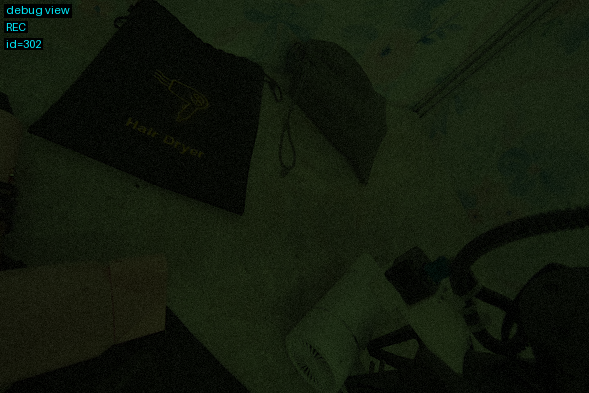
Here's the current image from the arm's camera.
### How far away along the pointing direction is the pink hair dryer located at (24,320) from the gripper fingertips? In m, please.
0.052 m

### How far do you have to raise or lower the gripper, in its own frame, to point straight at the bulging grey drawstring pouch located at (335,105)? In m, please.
0.034 m up

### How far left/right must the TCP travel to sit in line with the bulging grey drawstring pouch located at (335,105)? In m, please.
0.079 m right

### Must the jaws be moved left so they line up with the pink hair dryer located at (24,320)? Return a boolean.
true

